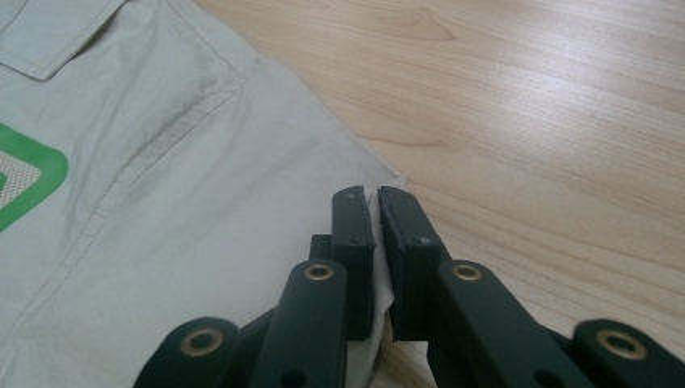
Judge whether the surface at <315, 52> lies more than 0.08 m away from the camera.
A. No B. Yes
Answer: B.
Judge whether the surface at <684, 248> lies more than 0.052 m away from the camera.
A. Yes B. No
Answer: A.
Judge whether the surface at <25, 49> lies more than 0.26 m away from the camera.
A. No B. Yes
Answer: A.
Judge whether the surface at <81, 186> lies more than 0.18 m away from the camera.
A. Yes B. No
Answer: B.
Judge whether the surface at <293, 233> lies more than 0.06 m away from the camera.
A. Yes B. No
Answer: A.
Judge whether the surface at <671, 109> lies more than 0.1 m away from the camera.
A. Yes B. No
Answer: A.
